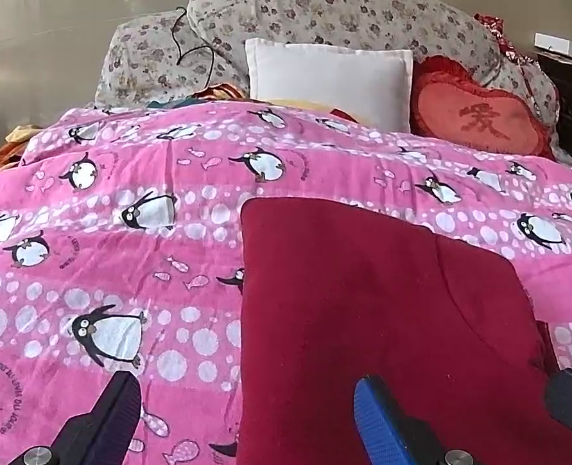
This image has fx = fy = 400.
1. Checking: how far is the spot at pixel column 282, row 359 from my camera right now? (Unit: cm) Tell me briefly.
About 17.0cm.
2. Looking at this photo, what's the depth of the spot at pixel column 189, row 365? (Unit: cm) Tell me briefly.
23.1cm.
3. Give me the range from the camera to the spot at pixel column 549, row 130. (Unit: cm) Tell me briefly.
It's roughly 103.6cm from the lens.
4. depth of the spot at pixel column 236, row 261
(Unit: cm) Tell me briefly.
Approximately 32.0cm.
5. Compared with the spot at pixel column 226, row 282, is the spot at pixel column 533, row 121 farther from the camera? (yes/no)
Yes
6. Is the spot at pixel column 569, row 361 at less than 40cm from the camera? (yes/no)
Yes
